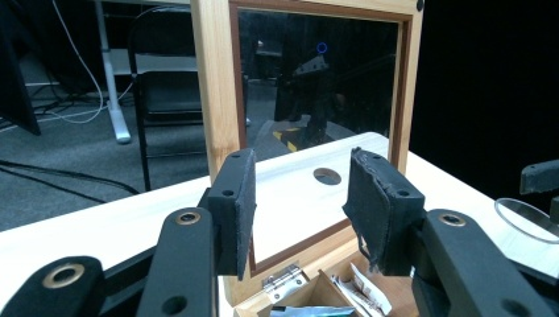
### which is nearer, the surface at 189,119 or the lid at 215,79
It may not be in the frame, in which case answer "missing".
lid at 215,79

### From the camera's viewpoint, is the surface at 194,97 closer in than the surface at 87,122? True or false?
true

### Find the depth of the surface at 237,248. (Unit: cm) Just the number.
7.9

